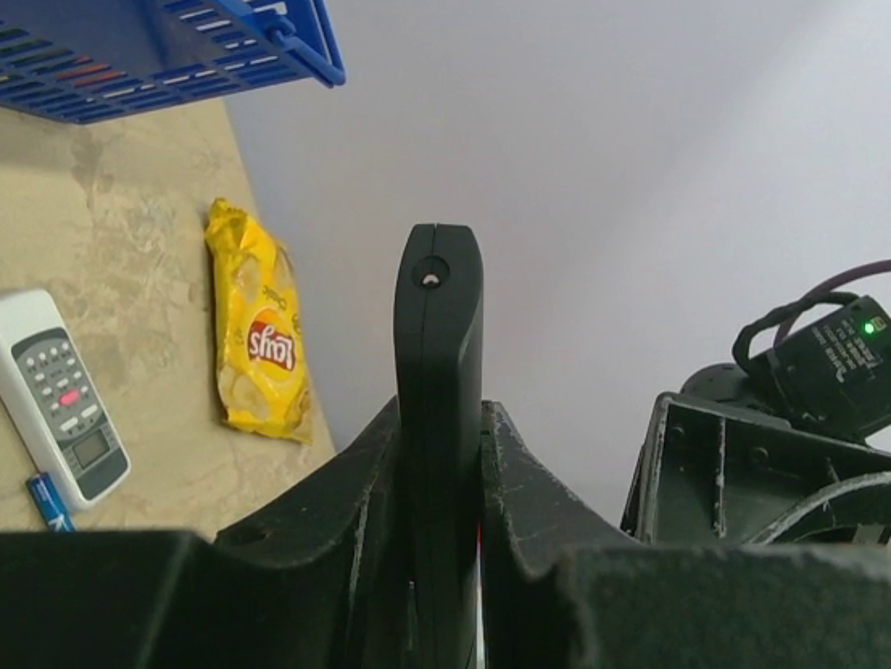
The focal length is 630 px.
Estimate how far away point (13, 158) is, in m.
0.41
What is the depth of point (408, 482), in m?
0.10
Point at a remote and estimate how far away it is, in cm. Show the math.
Location: (18, 334)
Opposite edges: (11, 416), (89, 377)
Span in pixels = √((89 - 11)² + (416 - 377)²) = 87 px
Physical span ≈ 4.8 cm
Depth = focal length × physical span / span in pixels = 630 × 4.8 / 87 = 34.8 cm
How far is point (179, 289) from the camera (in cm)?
55.2
